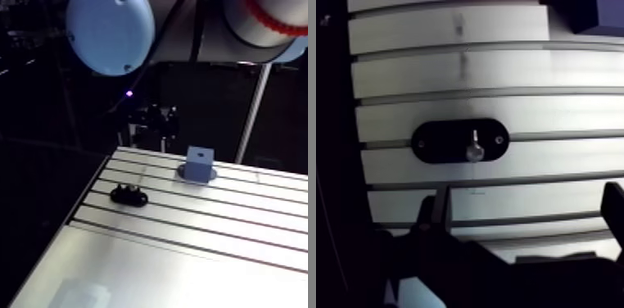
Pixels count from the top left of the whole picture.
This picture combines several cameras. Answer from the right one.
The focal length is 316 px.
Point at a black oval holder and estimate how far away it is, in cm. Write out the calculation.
Position in the image: (446, 141)
Edge pixels: (410, 143), (509, 138)
Apparent size = √((509 - 410)² + (143 - 138)²) = 99 px
Physical size ≈ 10.5 cm
Depth = focal length × physical size / apparent size = 316 × 10.5 / 99 = 33.5 cm
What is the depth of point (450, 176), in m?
0.35
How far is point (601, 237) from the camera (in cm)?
36.4
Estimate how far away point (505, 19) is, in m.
0.31
